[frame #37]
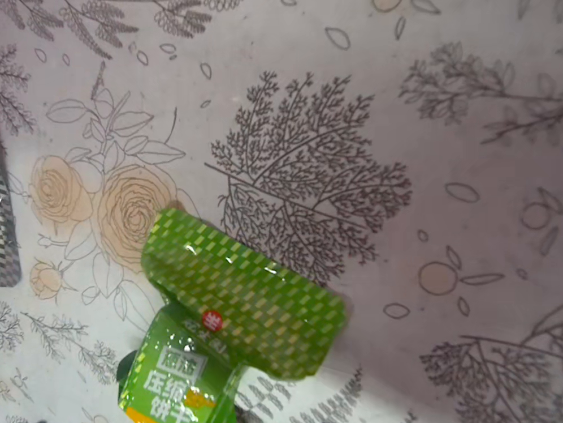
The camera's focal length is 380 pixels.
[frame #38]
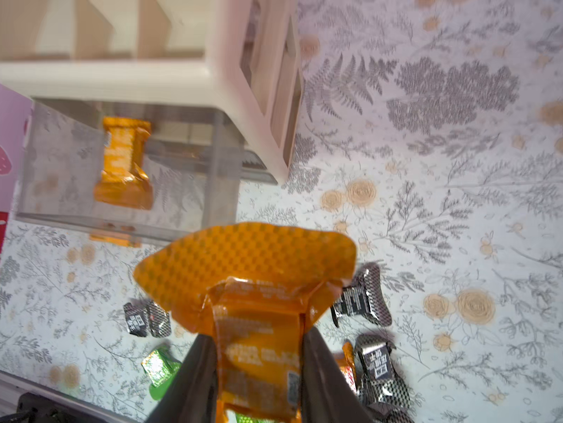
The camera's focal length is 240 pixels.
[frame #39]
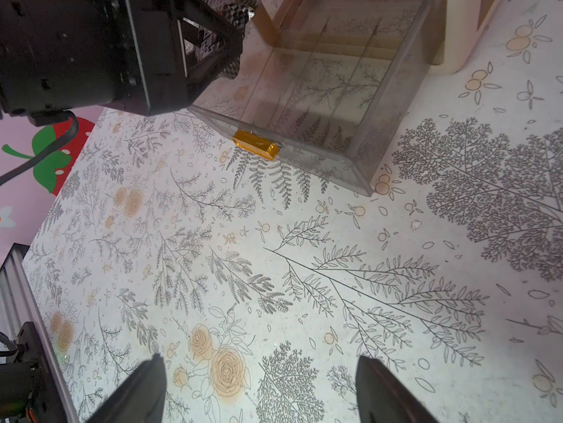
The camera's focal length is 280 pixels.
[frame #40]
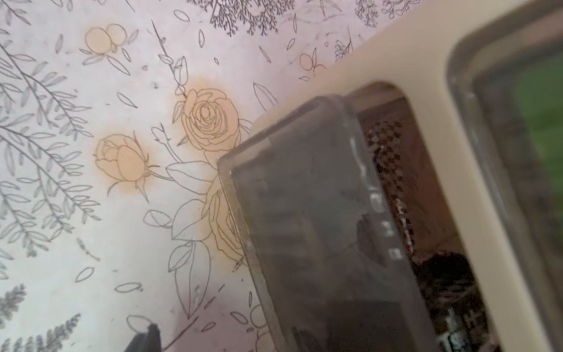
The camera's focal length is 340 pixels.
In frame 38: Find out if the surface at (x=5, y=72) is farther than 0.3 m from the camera No.
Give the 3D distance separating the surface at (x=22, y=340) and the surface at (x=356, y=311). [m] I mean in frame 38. 0.627
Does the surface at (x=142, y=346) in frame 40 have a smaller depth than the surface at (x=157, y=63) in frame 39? Yes.
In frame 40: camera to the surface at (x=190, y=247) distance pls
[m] 0.133
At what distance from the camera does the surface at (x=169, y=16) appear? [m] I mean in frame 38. 0.152
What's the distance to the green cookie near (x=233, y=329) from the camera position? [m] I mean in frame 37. 0.121
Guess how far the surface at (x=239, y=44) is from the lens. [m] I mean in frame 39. 0.204
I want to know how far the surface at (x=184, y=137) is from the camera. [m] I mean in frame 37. 0.130
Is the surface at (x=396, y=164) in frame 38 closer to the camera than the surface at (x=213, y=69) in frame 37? No.
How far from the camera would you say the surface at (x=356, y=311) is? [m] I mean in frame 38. 0.320
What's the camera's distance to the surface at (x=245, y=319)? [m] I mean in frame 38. 0.077
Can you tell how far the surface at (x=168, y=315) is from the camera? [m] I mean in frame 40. 0.124
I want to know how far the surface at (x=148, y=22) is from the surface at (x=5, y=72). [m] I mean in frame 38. 0.116
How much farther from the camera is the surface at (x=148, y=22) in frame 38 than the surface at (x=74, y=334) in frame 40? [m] 0.034
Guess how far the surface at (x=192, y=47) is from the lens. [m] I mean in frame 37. 0.126
